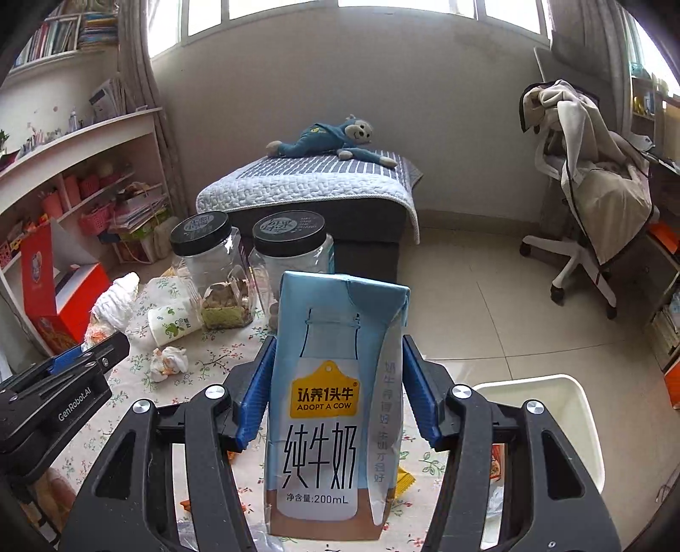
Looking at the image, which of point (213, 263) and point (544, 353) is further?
point (544, 353)

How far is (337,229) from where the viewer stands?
1.986ft

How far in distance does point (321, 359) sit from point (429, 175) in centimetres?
117.4

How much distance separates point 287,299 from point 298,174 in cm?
60.2

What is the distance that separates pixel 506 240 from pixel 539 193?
12.97 inches

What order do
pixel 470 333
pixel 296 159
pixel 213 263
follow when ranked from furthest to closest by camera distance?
pixel 296 159, pixel 470 333, pixel 213 263

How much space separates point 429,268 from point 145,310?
2.983 feet

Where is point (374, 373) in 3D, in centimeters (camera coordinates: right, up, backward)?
(1.3, -3.5, -9.3)

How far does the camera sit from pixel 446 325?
722 millimetres

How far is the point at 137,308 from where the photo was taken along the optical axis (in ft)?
1.407

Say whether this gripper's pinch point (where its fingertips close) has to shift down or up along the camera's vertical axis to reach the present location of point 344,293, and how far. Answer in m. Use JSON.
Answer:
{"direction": "up", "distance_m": 0.031}

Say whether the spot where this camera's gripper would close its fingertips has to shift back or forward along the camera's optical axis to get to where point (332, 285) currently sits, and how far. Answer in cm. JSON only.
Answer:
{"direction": "back", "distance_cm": 3.0}

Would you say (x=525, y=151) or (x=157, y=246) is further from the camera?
(x=157, y=246)

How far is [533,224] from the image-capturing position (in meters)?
1.104

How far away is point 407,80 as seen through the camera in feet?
2.723

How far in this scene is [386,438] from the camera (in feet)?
0.276

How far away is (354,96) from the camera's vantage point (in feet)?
2.954

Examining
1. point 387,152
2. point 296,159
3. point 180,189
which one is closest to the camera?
point 296,159

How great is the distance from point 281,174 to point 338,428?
0.658m

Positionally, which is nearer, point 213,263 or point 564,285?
point 213,263

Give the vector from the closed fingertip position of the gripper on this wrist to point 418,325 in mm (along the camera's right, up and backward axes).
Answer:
(226, -102, -600)

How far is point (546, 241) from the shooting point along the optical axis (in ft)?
3.014

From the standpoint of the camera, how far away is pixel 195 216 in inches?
13.86

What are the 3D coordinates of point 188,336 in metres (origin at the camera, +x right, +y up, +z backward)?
(-0.250, -0.097, -0.371)

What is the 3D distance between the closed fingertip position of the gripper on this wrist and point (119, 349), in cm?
16.2

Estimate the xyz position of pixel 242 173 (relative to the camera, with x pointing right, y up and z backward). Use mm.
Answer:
(-287, 307, -689)

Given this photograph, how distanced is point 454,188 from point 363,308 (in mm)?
1204
